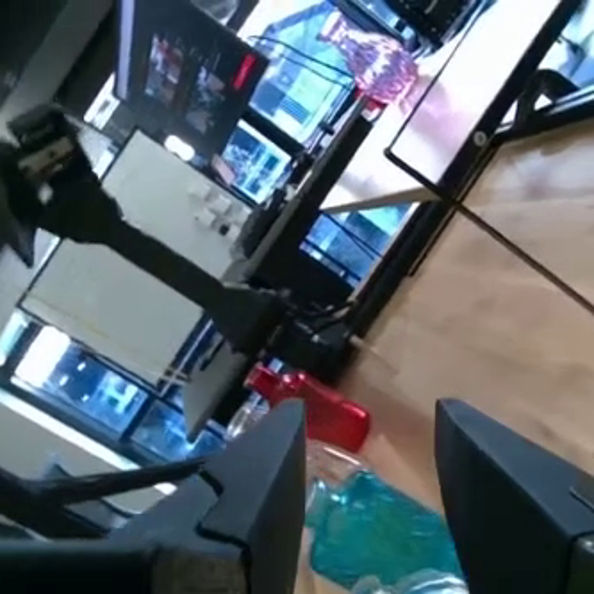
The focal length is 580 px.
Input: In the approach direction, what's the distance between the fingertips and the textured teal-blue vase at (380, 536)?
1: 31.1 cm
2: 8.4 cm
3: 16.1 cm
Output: 3
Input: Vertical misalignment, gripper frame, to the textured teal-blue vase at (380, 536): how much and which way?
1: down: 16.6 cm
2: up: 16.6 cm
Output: 1
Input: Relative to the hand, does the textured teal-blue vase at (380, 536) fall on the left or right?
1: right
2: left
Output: 1
